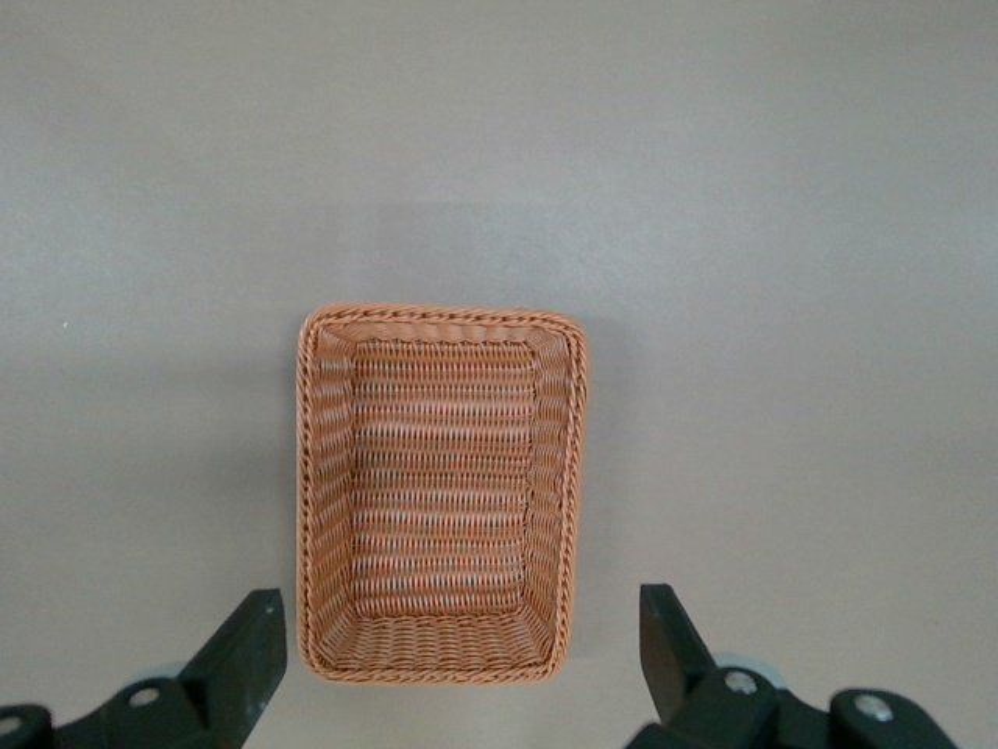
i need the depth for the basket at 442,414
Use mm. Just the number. 572
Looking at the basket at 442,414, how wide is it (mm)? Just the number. 243
